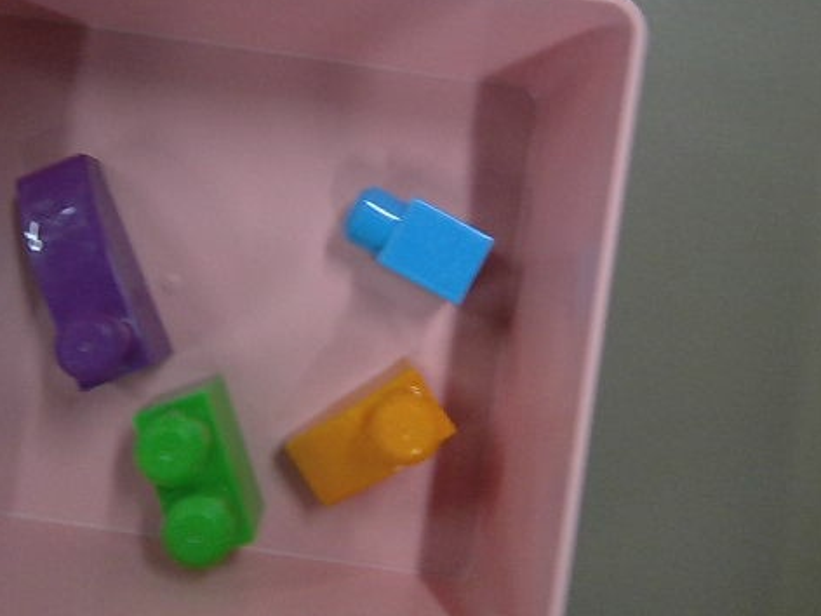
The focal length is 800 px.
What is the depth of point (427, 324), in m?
0.358
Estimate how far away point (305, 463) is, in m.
0.330
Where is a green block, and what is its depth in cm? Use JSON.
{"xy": [190, 451], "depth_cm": 30.0}
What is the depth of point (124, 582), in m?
0.312
